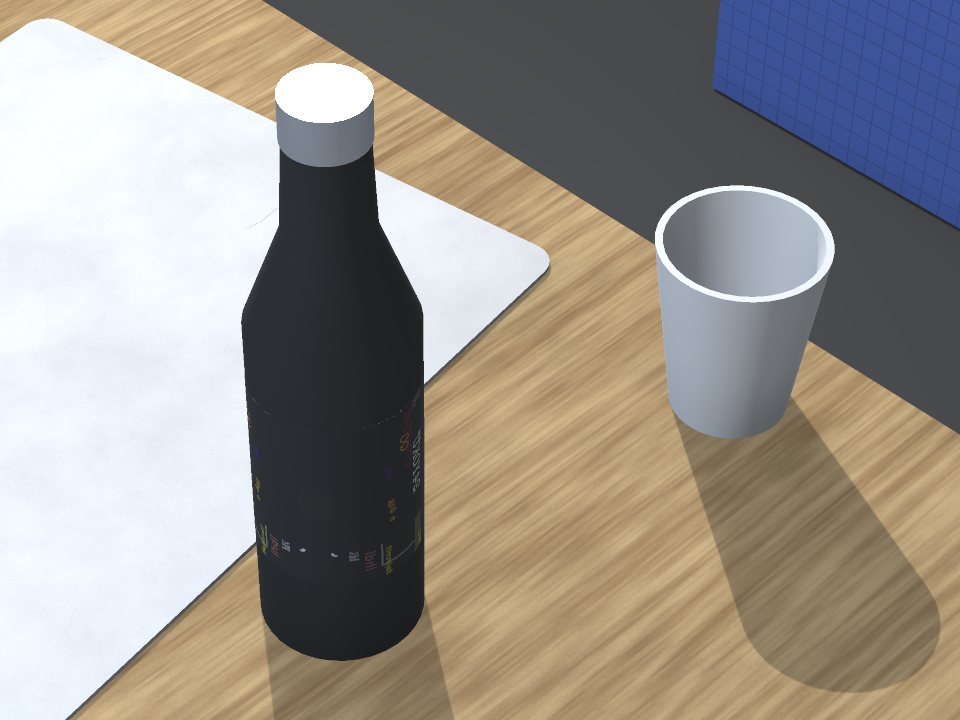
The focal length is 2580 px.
which one closer to camera, the cup at pixel (732,336) or the bottle at pixel (334,388)?
That would be the bottle.
Tell me the distance between the camera and the spot at pixel (398,640).
About 36.4 in.
Judge whether the spot at pixel (711,252) lies more than 70 in away from the camera.
No
Would the spot at pixel (215,16) be more than 31 in from the camera in this shot?
Yes
Estimate the camera's range to the spot at pixel (56,477).
Somewhere near 38.7 in.
